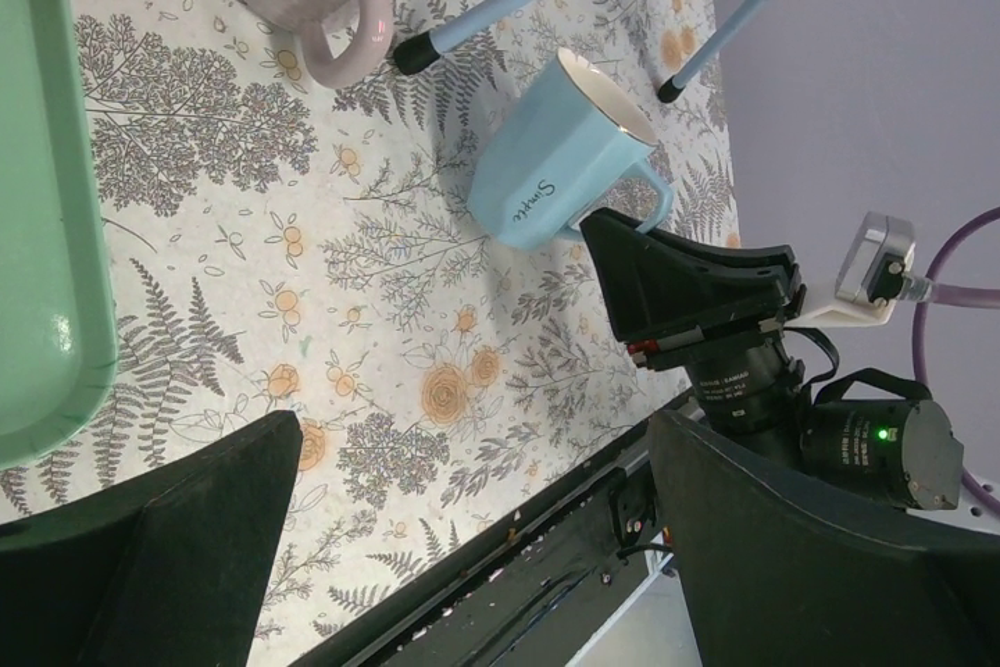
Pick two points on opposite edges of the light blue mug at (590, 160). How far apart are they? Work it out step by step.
Physical size ≈ 11.3 cm
Endpoints: (523, 249), (634, 104)
Size in pixels = sqrt((634 - 523)^2 + (249 - 104)^2) = 183 px
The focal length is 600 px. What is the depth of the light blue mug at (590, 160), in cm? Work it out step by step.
Distance = focal length * physical size / size in pixels = 600 * 11.3 / 183 = 37.0 cm
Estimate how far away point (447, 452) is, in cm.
41.1
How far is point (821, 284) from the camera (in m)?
0.328
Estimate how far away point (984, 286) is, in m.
0.628
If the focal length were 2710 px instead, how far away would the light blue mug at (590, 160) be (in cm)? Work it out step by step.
Distance = focal length * physical size / size in pixels = 2710 * 11.3 / 183 = 167.3 cm
